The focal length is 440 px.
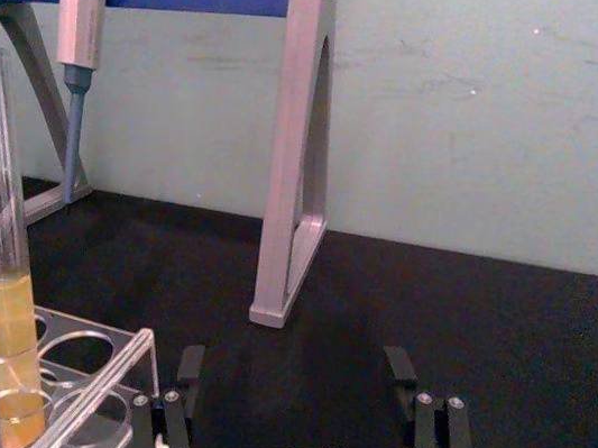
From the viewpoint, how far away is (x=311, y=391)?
0.885ft

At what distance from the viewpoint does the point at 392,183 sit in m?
0.441

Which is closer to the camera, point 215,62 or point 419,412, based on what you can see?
point 419,412

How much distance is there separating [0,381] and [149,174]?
362mm

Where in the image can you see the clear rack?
[88, 377]

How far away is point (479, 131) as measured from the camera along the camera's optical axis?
40.6 cm

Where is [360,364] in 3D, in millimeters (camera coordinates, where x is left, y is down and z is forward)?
(-40, 93, 294)

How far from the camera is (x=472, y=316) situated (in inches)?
13.92

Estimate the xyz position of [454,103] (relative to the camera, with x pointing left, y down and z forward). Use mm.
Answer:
(-139, -107, 401)

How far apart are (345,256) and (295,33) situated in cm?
21.3

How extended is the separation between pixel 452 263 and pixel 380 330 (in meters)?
0.136

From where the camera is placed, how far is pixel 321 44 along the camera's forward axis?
28.8 centimetres

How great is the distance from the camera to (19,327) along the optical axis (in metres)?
0.184

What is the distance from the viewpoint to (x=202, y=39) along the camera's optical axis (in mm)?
427

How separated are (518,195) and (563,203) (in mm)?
39

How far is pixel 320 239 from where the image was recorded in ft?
1.401

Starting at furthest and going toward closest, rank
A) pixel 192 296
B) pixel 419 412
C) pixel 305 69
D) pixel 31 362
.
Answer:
pixel 192 296 > pixel 305 69 > pixel 31 362 > pixel 419 412

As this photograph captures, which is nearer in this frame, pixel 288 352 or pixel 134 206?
pixel 288 352
